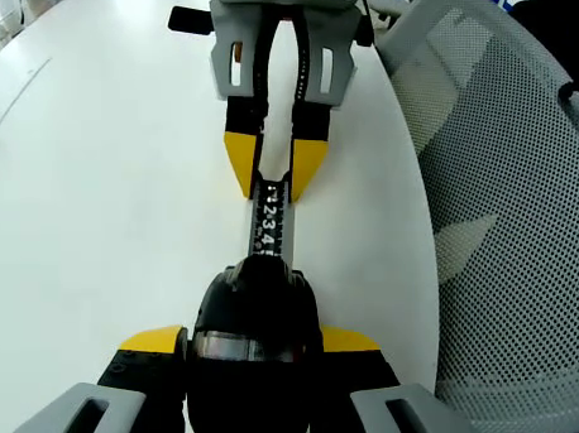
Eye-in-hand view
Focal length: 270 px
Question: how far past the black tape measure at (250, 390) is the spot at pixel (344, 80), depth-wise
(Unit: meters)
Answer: About 0.071 metres.

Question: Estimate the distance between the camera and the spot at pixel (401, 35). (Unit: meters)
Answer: About 0.267 metres.

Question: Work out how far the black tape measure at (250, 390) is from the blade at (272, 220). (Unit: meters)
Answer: About 0.125 metres.

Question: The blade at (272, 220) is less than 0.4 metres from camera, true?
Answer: Yes.

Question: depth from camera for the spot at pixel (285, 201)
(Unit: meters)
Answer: About 0.188 metres.

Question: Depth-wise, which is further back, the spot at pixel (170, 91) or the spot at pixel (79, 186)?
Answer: The spot at pixel (170, 91).

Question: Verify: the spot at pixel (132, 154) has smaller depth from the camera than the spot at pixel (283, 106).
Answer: Yes.

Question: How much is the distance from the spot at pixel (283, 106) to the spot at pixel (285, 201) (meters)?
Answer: About 0.104 metres.

